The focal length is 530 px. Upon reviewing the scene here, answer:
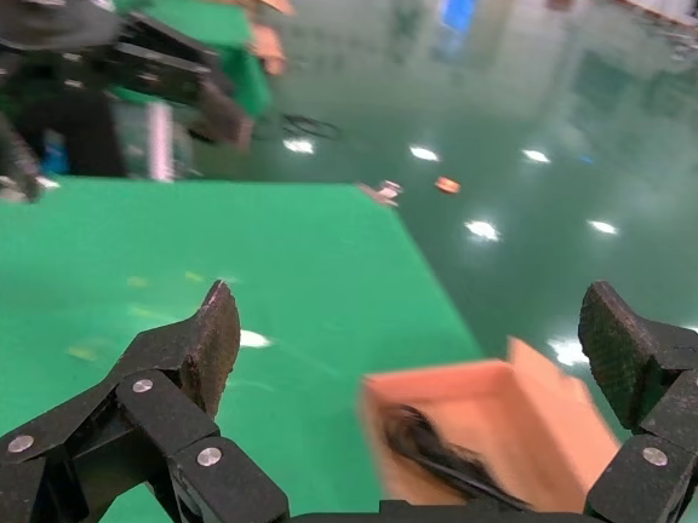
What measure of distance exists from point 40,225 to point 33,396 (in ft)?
1.26

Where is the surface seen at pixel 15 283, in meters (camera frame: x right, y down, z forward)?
(-0.516, 0.035, 0.836)

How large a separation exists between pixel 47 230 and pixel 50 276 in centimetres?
12.8

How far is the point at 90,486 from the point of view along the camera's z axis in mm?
94

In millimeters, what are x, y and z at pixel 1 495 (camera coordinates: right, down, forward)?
(-50, 34, 78)

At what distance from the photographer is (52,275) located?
2.845ft

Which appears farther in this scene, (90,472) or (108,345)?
(108,345)

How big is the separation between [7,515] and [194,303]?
2.725 feet

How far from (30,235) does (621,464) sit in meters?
1.04

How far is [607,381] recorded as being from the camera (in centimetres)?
12.8

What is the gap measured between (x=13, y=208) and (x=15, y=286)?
0.22 meters

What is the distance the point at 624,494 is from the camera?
0.07 meters

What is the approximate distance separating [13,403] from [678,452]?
2.530ft

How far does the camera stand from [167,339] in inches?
4.58

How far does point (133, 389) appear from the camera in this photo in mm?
99

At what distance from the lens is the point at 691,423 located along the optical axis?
0.08 m

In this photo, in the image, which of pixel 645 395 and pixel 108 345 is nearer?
pixel 645 395

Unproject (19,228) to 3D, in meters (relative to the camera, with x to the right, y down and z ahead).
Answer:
(-0.571, -0.058, 0.939)

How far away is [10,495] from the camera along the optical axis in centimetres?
7.8

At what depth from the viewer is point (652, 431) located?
8.3 cm
